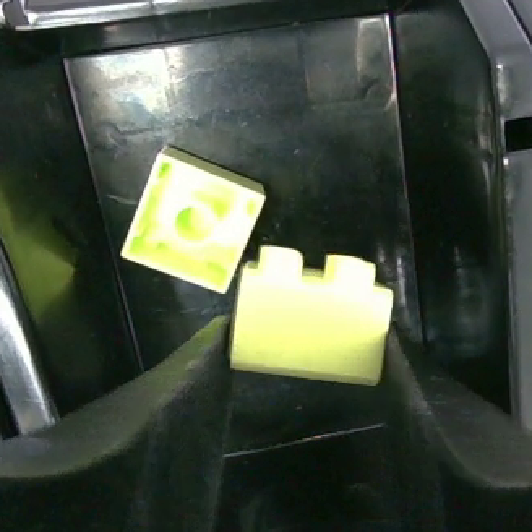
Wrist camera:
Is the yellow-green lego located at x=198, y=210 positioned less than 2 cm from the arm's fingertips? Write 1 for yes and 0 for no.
0
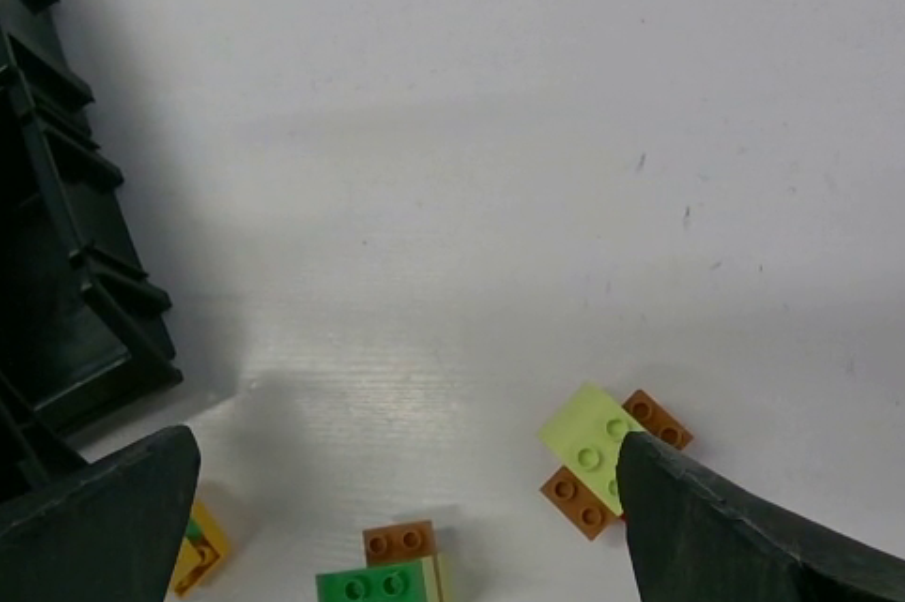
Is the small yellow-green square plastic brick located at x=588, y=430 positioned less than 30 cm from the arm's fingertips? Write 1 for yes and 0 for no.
1
